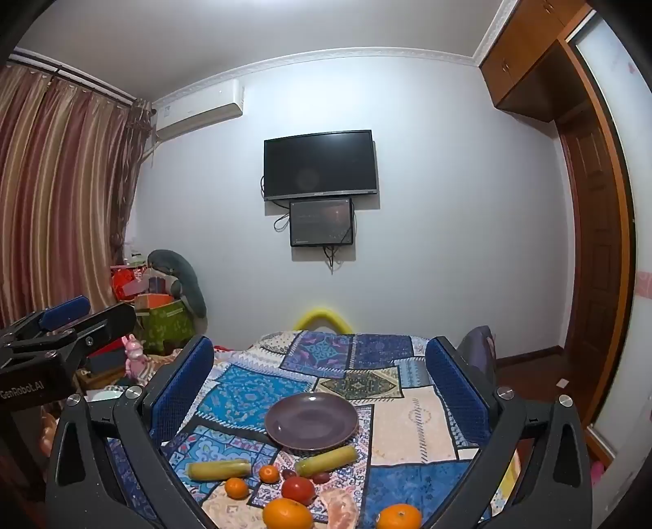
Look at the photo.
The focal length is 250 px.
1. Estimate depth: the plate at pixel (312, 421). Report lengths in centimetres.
The depth is 47.5 cm.
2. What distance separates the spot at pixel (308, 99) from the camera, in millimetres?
The spot at pixel (308, 99) sits about 1533 mm away.
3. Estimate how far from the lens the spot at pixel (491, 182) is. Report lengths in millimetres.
Looks like 1384 mm.
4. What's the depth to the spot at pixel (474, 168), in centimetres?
Estimated at 139.6 cm.
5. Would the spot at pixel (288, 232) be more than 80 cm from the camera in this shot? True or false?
true
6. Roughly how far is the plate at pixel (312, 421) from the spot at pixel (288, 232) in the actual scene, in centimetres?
They're about 132.1 cm apart.
